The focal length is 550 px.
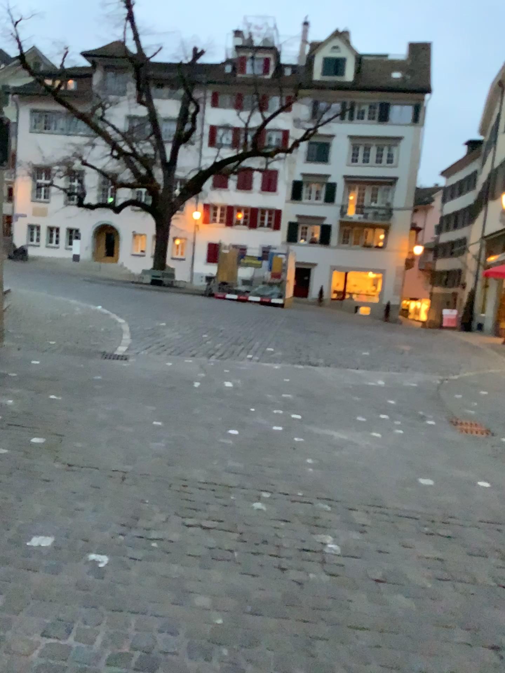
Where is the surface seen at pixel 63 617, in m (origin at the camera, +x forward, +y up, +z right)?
(2.05, -1.07, -0.70)

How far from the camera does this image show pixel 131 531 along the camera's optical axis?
2.79 m

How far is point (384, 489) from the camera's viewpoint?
3865mm

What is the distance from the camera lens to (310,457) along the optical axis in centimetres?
437

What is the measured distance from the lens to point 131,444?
4.12 meters

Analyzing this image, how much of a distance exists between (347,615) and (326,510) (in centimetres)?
108

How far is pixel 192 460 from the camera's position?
3.96m

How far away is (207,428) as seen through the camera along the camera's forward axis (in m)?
4.76

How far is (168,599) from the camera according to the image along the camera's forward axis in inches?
88.6

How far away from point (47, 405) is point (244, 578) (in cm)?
295

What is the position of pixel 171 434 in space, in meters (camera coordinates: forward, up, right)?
(4.50, -0.85, -0.66)

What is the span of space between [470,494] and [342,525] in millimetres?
1328

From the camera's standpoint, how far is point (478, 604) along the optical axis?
8.22ft

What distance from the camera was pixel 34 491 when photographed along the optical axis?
312 centimetres

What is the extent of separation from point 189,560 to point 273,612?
1.65 feet

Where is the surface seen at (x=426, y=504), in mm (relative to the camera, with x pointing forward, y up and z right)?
(3674, -1169, 1162)
